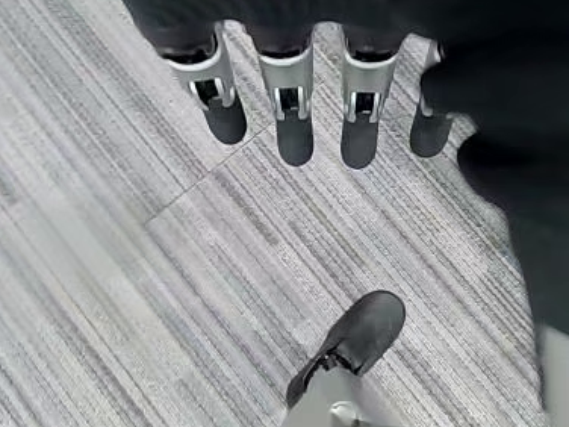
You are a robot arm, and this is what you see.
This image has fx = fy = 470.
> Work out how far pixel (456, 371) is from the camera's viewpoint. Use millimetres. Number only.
539
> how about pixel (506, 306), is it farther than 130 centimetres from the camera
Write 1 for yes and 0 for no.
0
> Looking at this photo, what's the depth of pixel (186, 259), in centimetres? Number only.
59.6
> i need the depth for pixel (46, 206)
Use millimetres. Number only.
624
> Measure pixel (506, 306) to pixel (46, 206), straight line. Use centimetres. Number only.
57.4
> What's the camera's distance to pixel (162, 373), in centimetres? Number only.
58.5
